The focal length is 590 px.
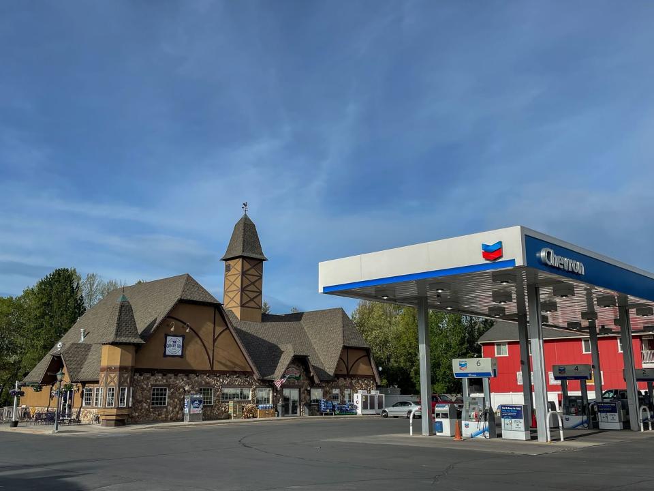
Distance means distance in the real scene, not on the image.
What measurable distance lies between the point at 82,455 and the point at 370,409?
34.7 metres

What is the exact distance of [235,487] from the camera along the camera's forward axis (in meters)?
10.8

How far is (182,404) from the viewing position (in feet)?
128

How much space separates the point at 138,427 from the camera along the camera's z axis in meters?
32.8

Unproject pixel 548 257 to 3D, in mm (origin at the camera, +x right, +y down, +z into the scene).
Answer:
(6992, 377, 18703)

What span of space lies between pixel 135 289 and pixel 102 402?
1342cm

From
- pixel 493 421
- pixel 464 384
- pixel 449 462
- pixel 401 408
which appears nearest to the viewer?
pixel 449 462

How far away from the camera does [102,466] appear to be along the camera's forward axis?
14.2 m

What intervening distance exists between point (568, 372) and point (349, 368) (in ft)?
81.9

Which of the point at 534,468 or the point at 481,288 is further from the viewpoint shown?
the point at 481,288

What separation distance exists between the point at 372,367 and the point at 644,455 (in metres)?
36.6

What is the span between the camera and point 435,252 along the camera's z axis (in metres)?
20.1

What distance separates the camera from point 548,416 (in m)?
19.8

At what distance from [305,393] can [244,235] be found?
1626 cm

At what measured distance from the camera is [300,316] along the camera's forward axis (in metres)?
56.5

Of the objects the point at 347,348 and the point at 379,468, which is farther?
the point at 347,348

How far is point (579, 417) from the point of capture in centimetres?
2659

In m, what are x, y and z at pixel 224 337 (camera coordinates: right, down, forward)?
(-7.33, 6.60, 42.28)

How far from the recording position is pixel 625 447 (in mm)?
18391

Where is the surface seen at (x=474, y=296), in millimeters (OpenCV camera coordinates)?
(6239, 2147, 25016)

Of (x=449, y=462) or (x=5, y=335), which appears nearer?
(x=449, y=462)

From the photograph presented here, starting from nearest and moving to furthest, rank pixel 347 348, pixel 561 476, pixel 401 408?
1. pixel 561 476
2. pixel 401 408
3. pixel 347 348

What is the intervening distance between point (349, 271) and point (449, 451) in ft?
25.2
